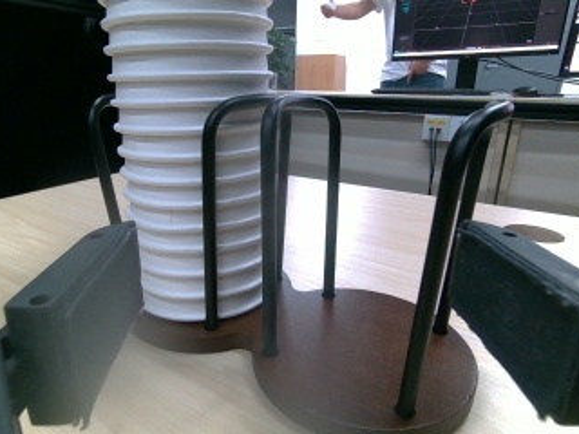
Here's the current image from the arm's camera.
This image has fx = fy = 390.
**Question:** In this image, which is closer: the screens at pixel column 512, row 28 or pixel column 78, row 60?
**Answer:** pixel column 78, row 60

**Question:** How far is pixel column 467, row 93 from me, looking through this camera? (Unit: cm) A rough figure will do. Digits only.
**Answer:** 154

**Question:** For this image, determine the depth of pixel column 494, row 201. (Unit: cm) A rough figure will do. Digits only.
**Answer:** 139

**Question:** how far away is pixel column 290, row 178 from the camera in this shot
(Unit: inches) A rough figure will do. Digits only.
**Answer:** 23

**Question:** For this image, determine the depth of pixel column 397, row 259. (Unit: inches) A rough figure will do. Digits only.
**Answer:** 13

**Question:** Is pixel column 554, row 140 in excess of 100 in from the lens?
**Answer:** No.

